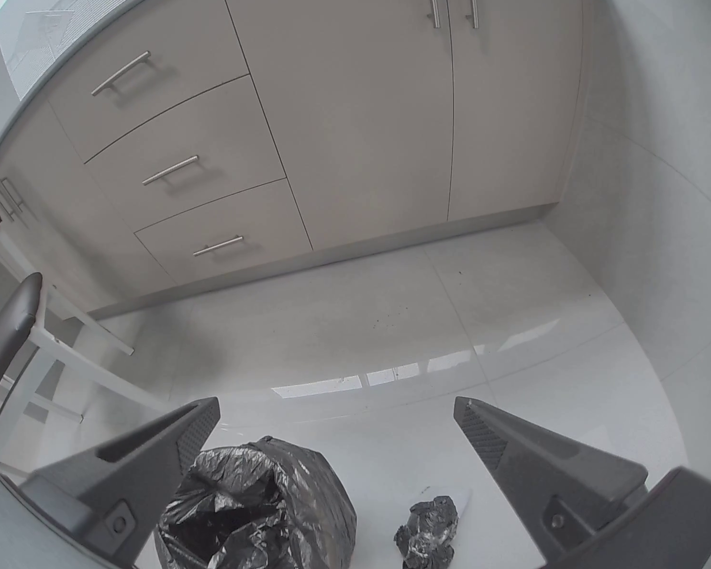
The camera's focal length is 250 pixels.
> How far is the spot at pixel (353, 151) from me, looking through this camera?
About 0.481 meters.
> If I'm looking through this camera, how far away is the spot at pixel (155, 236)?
About 0.530 meters.
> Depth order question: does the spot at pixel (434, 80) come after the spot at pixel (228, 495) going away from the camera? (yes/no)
Yes.
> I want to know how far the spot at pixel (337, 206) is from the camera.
About 0.579 meters.
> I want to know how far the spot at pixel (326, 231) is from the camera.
About 0.628 meters.
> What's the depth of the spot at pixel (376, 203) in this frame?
About 0.589 meters.
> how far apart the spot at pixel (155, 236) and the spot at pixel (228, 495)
About 0.623 meters.
